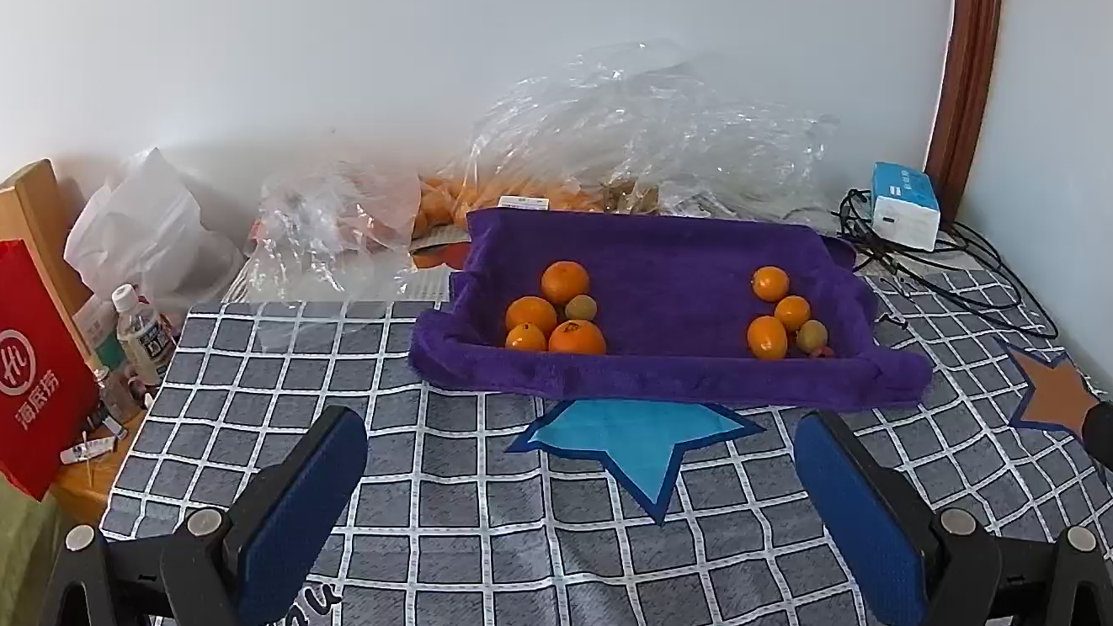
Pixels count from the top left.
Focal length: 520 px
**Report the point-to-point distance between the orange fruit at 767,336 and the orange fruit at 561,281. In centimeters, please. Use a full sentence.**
The real-world distance between the orange fruit at 767,336 and the orange fruit at 561,281 is approximately 17.4 cm.

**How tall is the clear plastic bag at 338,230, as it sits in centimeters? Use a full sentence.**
The clear plastic bag at 338,230 rises 7.9 cm from the tabletop.

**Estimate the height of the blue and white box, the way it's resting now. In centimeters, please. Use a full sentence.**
In this pose, the height of the blue and white box is 6.0 cm.

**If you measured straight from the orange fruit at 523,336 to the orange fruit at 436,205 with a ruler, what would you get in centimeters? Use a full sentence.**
The direct distance between the orange fruit at 523,336 and the orange fruit at 436,205 works out to 26.0 cm.

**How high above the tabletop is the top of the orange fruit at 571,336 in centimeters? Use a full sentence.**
The top of the orange fruit at 571,336 is 3.6 cm above the tabletop.

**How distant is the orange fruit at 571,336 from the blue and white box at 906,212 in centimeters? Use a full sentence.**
From the blue and white box at 906,212 to the orange fruit at 571,336 it is 44.7 cm.

